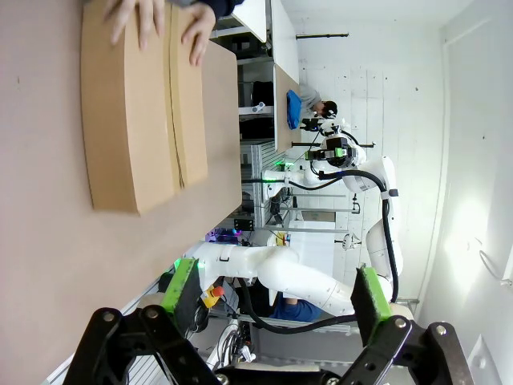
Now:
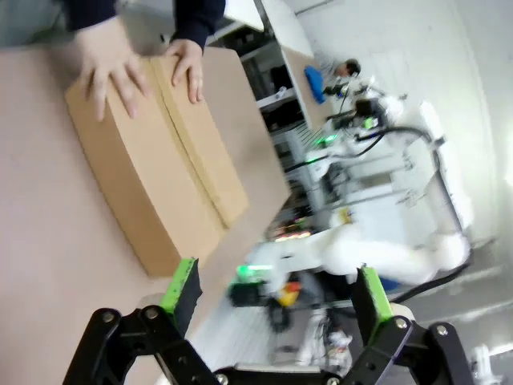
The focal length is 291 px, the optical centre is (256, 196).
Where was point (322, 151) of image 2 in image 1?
[279, 173]
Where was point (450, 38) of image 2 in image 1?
[433, 107]
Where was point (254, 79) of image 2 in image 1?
[239, 85]
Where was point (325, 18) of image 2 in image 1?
[322, 52]
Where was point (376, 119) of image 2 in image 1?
[343, 158]
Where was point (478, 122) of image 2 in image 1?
[432, 190]
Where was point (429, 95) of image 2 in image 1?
[394, 153]
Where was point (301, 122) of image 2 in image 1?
[269, 140]
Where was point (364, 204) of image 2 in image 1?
[303, 234]
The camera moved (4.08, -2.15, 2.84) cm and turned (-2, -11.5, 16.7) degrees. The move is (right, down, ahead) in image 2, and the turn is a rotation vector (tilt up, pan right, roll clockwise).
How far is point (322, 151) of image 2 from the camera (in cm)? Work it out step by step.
Match in image 1: (279, 173)
Lens distortion: small
Corrected for the turn = (279, 173) rotated by (2, 11.5, -16.7) degrees = (329, 147)
Disparity in x = 329 - 322 = 7 px, too small to triangulate
Depth by eye: about 188.0 cm
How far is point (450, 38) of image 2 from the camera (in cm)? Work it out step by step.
Match in image 1: (433, 107)
Lens distortion: too large to triangulate
Depth by eye: about 226.4 cm
